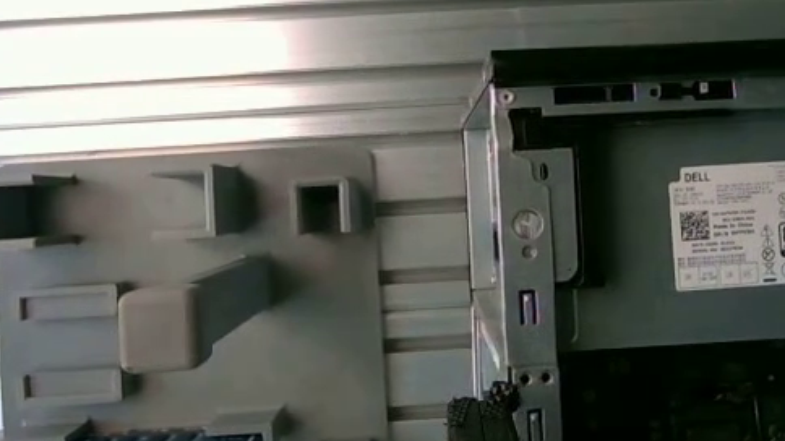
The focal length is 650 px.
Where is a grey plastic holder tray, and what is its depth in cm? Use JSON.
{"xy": [190, 297], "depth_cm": 23.2}
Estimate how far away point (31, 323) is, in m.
0.36
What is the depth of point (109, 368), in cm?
35.6
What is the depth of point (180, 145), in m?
0.38
